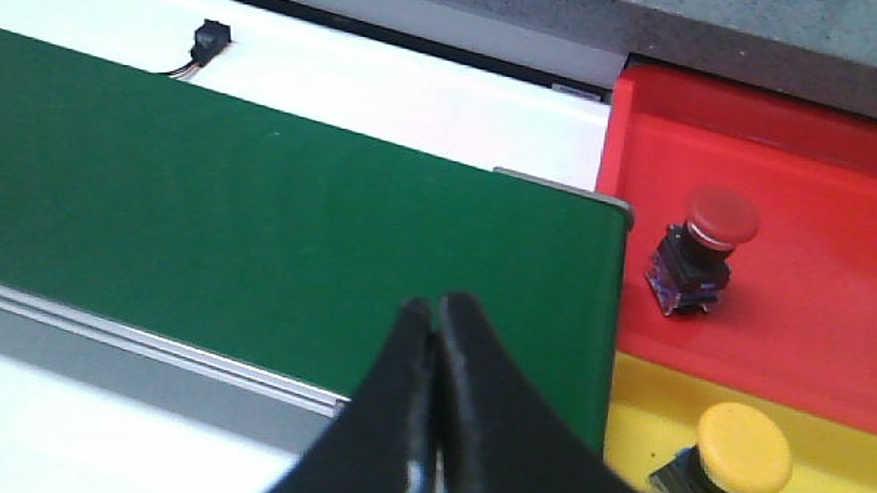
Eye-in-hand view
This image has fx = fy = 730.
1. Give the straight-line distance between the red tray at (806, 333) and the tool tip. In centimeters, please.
Around 38.8 centimeters to the red tray at (806, 333).
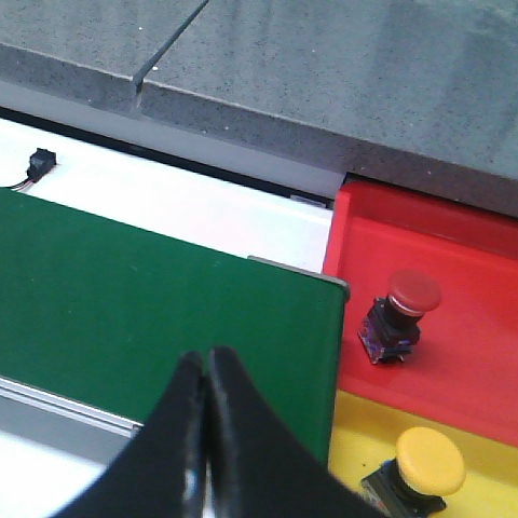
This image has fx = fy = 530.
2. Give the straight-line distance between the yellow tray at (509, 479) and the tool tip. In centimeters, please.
Around 35.1 centimeters to the yellow tray at (509, 479).
